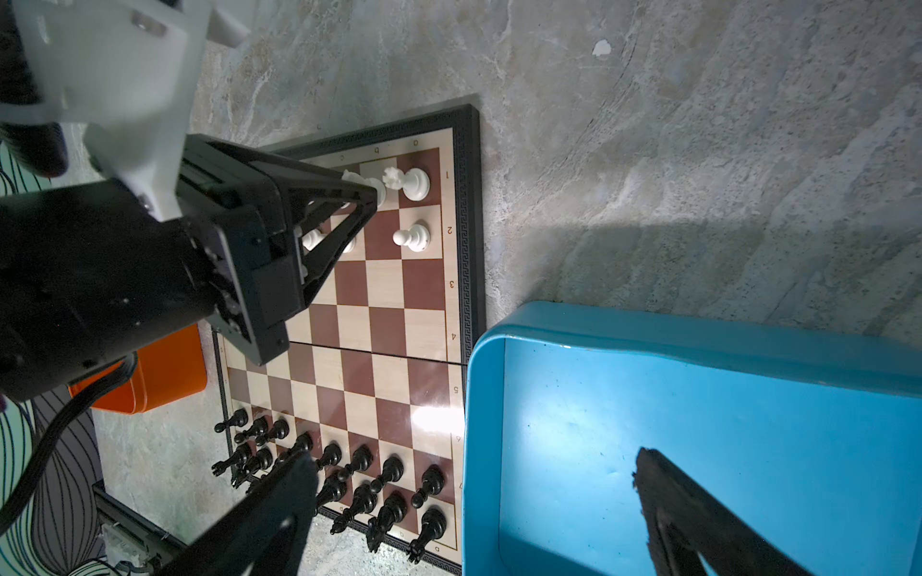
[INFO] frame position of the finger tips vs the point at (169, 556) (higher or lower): higher
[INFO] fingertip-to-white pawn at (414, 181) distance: 0.151 m
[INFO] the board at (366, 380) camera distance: 0.240 m
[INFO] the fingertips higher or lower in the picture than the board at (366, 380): lower
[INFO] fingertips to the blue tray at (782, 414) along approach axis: 0.045 m
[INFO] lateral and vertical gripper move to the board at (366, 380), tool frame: 0.077 m to the left, 0.081 m down
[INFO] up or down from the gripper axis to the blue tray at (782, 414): down
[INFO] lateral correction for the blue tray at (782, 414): right
